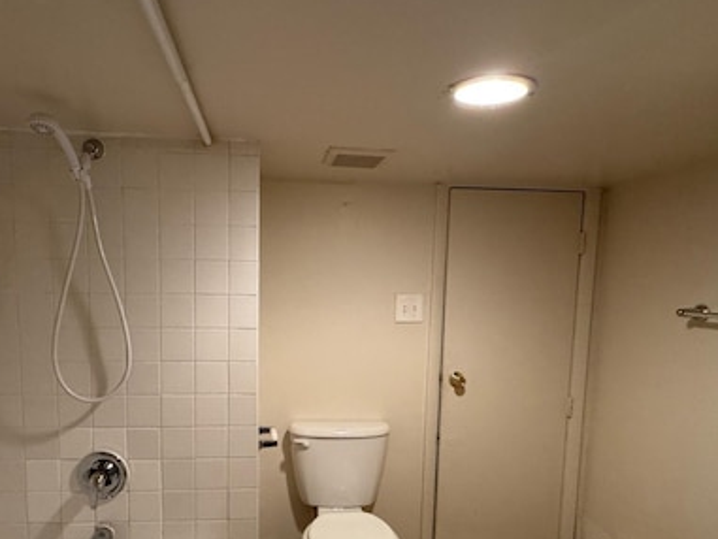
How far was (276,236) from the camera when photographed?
210cm

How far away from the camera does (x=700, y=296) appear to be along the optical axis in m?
1.83

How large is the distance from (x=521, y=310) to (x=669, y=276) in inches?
22.2

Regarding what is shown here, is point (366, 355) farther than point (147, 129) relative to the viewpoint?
Yes

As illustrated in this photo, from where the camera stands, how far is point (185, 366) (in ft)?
4.95

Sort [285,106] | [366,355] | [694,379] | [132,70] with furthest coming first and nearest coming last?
[366,355]
[694,379]
[285,106]
[132,70]

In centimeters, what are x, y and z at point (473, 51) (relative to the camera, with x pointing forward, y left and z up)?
(105, -22, 42)

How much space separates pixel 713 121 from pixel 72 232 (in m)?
1.91

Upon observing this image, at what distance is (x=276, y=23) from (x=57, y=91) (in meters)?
0.66

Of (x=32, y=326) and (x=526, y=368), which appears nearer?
(x=32, y=326)

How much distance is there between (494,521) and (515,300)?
1080mm

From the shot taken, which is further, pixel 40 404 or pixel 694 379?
pixel 694 379

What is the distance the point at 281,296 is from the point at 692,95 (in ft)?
4.86

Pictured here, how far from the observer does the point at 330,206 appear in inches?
84.7

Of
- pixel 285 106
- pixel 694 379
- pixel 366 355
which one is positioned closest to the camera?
pixel 285 106

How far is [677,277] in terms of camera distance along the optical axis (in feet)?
6.35

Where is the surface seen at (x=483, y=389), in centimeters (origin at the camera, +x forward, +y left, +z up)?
(226, -57, -58)

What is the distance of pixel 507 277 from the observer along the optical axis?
2294 millimetres

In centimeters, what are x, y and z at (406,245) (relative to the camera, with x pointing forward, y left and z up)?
(222, -20, 9)

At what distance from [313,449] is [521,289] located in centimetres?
120

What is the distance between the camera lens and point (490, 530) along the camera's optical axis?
2.26 meters

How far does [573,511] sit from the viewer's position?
233 centimetres

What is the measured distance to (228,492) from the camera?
4.98 ft
